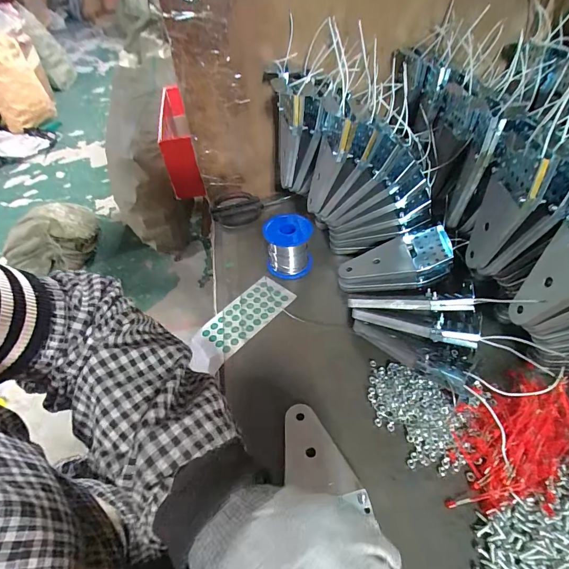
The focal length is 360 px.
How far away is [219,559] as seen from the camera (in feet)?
0.566

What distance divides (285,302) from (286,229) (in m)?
0.097

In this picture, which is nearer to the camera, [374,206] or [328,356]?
[328,356]

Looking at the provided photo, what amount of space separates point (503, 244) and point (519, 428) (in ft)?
0.560

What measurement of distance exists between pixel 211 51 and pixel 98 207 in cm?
207.2

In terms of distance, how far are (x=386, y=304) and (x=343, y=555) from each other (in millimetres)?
286

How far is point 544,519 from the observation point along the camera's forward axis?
0.284 meters

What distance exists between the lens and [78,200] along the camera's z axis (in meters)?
2.311

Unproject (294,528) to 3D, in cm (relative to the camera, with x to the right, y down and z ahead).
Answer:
(0.5, 11.8, 17.2)

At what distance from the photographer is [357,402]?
0.370 meters

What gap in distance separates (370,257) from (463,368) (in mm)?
173

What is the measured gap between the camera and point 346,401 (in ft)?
1.218

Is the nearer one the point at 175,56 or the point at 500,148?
the point at 500,148

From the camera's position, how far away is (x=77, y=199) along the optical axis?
2.353m

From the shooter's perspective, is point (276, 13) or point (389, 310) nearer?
point (389, 310)

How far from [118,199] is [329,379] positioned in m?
1.651

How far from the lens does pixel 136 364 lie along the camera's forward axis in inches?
10.92

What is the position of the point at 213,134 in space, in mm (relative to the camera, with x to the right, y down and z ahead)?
(-114, -241, 571)

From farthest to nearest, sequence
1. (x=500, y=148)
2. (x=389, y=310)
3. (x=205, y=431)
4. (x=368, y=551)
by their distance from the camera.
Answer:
1. (x=389, y=310)
2. (x=500, y=148)
3. (x=205, y=431)
4. (x=368, y=551)

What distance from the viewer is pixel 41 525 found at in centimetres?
18.4

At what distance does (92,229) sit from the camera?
1.934 m

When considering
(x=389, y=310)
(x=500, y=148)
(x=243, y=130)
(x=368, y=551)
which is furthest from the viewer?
(x=243, y=130)

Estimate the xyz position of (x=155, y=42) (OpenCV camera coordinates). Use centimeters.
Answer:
(-47.7, -89.4, 131.8)
